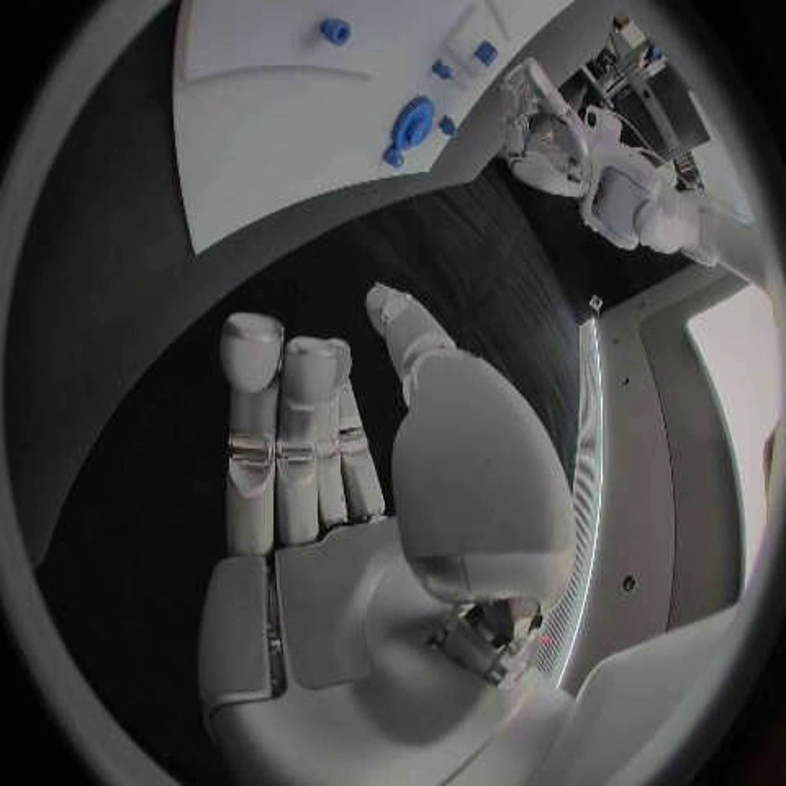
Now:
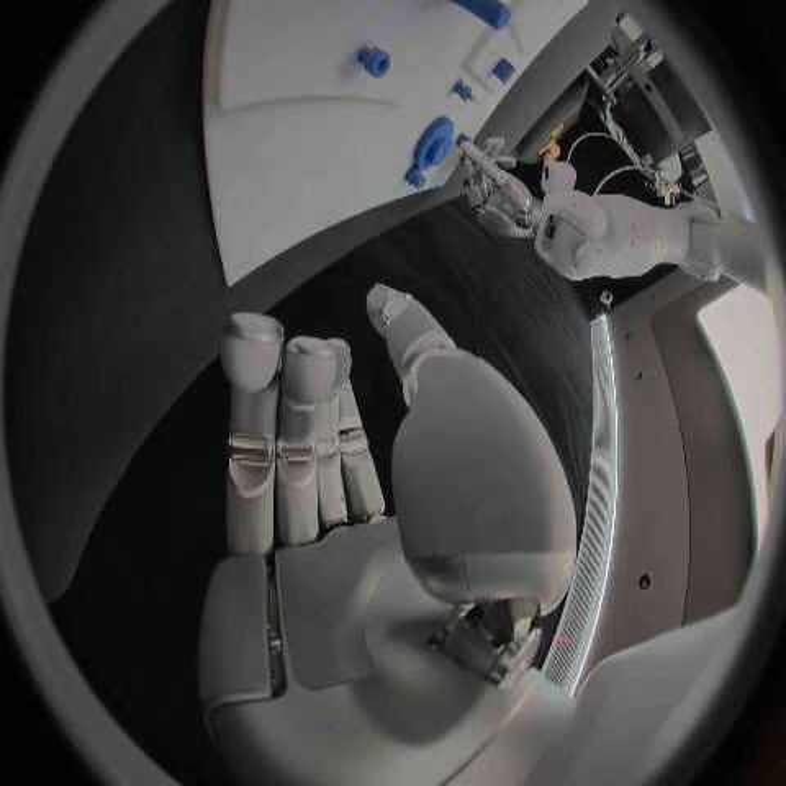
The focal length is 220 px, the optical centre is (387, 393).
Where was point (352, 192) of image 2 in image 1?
[327, 166]
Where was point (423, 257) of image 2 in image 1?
[411, 251]
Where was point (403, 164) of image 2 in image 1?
[381, 143]
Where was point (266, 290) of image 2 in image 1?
[239, 261]
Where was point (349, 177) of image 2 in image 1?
[323, 150]
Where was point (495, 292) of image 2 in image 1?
[483, 290]
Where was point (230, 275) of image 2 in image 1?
[197, 243]
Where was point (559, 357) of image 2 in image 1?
[546, 359]
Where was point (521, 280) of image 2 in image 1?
[511, 280]
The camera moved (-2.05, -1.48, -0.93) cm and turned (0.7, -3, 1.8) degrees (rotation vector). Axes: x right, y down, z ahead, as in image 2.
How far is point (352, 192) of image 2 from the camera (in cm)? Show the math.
Match in image 1: (327, 166)
Lens distortion: too large to triangulate
Depth ≈ 18.1 cm
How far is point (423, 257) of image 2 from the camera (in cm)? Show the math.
Match in image 1: (411, 251)
Lens distortion: too large to triangulate
Depth ≈ 91.0 cm
